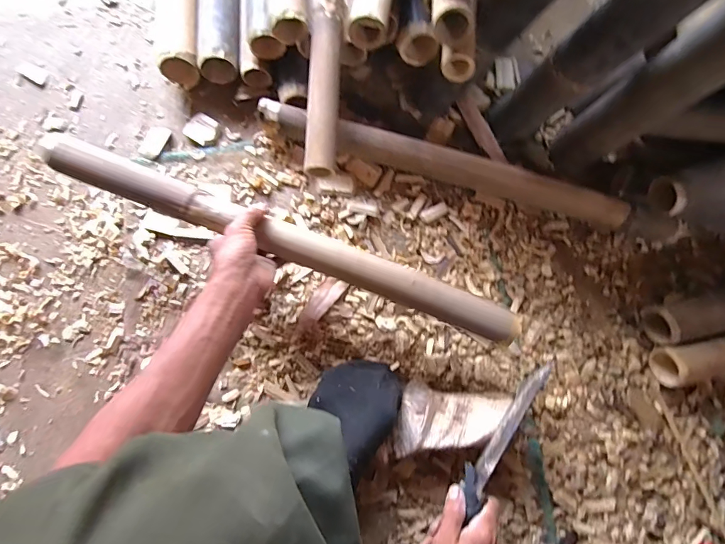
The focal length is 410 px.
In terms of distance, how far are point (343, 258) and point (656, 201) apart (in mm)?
455

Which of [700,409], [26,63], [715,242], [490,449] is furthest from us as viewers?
[26,63]

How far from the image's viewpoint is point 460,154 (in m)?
0.617

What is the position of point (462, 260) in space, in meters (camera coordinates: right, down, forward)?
(0.156, -0.018, 0.642)

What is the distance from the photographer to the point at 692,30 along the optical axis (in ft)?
1.510

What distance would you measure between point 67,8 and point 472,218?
32.84 inches

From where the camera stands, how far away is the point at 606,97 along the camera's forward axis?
573 mm

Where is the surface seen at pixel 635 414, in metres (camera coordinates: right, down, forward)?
(0.389, 0.203, 0.588)

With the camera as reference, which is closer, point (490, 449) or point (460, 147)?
point (490, 449)

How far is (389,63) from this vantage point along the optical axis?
0.726 meters

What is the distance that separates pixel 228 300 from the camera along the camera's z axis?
0.445m

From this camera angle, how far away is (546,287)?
0.638 metres

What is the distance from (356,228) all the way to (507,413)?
339mm

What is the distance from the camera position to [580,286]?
635mm

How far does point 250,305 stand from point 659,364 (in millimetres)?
573

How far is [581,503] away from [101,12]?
3.727 ft

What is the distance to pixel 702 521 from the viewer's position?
1.821 ft

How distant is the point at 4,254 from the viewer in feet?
2.134

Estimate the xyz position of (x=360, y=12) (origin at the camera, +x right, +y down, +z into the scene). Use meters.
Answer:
(-0.002, -0.316, 0.503)

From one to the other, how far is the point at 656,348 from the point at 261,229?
1.933 ft

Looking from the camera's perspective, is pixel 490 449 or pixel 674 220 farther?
pixel 674 220

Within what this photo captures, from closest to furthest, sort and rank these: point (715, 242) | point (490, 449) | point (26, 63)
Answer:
1. point (490, 449)
2. point (715, 242)
3. point (26, 63)

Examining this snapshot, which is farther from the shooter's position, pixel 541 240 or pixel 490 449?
pixel 541 240
